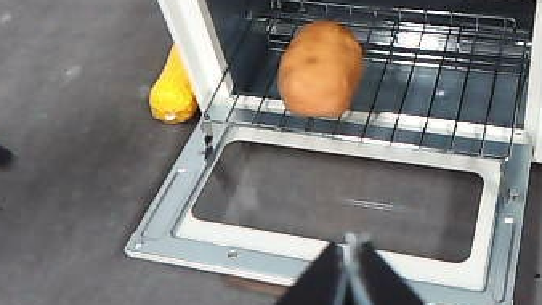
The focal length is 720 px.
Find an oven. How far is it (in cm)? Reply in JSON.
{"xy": [504, 47], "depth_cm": 66.4}
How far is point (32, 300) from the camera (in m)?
0.57
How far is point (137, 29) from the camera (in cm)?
79.4
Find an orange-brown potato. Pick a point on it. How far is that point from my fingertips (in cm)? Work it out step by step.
Where the fingertips would meet: at (353, 257), depth ≈ 13.4 cm
Orange-brown potato: at (321, 60), depth ≈ 53.7 cm
Ahead = object depth - fingertip depth = 53.7 - 13.4 = 40.3 cm
Right of the fingertips ≈ -2.4 cm
Down from the fingertips ≈ -6.9 cm
Total distance = sqrt(ahead^2 + right^2 + down^2) = sqrt(40.3^2 + (-2.4)^2 + (-6.9)^2) = 41.0 cm
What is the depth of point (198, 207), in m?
0.62
